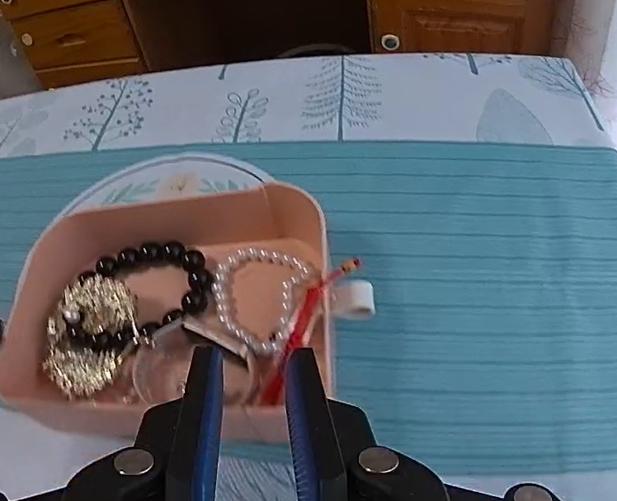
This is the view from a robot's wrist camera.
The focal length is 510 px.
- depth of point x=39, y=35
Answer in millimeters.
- 992 mm from the camera.
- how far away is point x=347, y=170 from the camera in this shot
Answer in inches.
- That's 15.0 in.
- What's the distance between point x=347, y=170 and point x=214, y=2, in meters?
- About 0.877 m apart.
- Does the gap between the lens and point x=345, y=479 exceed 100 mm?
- no
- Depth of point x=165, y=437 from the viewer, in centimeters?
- I'd say 8.1 cm.
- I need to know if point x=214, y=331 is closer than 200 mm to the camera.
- no
